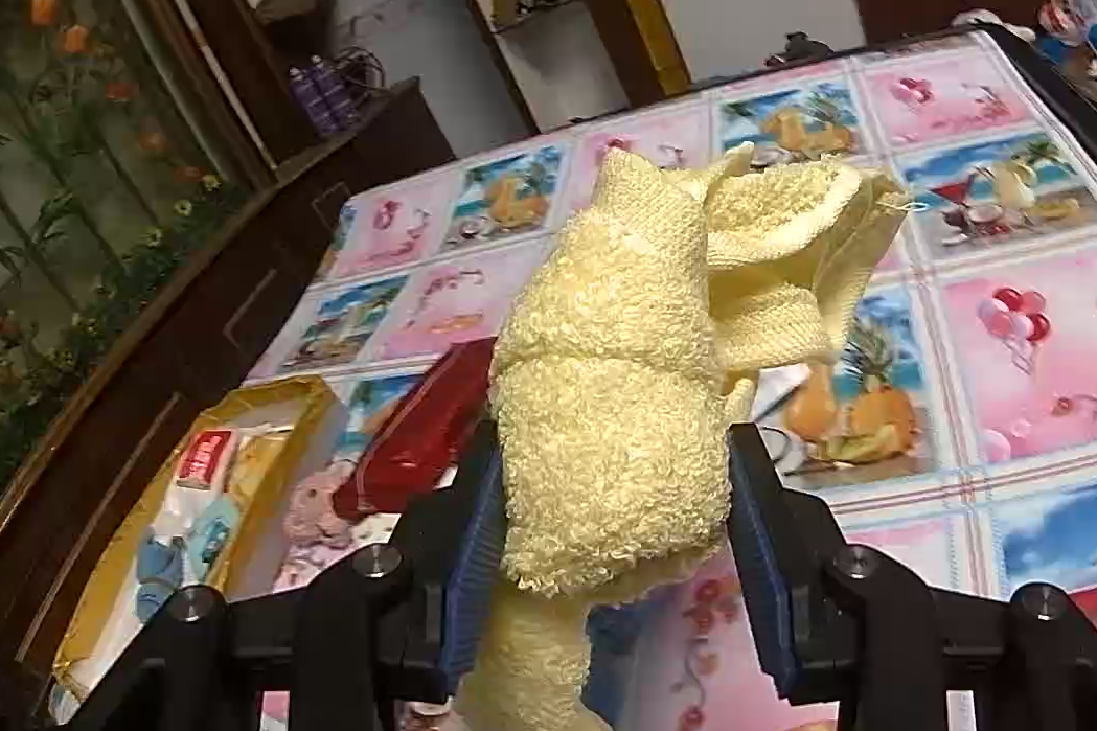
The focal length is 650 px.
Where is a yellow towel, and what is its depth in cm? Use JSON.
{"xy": [580, 425], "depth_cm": 10.5}
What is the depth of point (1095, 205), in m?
0.315
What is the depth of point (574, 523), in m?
0.100
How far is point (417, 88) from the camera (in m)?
1.782
